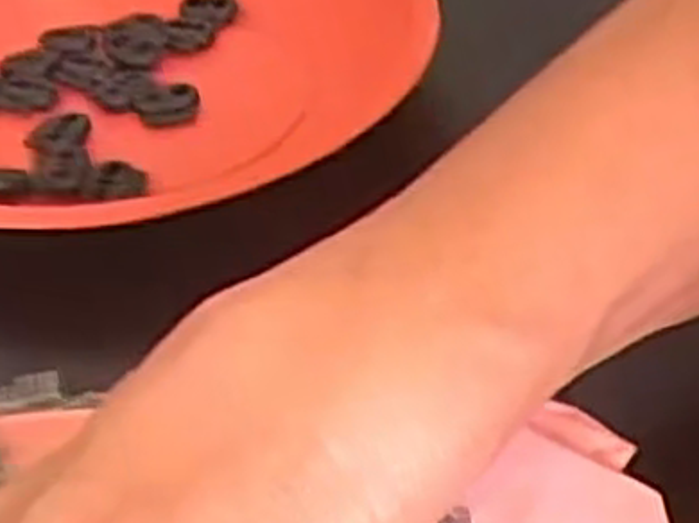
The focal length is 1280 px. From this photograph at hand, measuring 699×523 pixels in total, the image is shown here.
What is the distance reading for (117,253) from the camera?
36.1 centimetres

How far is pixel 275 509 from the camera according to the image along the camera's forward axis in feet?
0.644

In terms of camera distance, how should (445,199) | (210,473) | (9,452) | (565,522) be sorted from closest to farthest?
1. (210,473)
2. (445,199)
3. (565,522)
4. (9,452)

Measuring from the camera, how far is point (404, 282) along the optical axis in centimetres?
21.6

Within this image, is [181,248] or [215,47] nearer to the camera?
[181,248]

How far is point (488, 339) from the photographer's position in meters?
0.212

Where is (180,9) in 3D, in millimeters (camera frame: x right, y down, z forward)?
(-63, -94, 493)

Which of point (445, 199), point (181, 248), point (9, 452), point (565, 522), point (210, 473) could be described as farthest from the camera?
point (181, 248)

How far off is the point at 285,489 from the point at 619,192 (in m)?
0.083

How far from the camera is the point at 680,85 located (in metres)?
0.241

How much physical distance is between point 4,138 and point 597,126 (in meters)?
0.254

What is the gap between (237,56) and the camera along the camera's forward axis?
0.465 metres

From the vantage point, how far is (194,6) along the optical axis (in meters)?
0.489

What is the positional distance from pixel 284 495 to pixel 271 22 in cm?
29.9

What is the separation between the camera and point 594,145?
237 millimetres

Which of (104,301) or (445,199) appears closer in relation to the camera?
(445,199)

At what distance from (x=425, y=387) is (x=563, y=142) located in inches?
2.35

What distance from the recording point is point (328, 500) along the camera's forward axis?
199mm

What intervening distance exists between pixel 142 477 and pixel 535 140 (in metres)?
0.096

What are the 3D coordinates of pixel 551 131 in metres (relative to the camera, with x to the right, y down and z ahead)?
(0.038, -0.024, 0.240)

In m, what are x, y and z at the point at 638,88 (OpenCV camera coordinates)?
(0.055, -0.033, 0.243)

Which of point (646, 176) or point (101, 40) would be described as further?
point (101, 40)

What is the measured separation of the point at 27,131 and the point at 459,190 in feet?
0.795
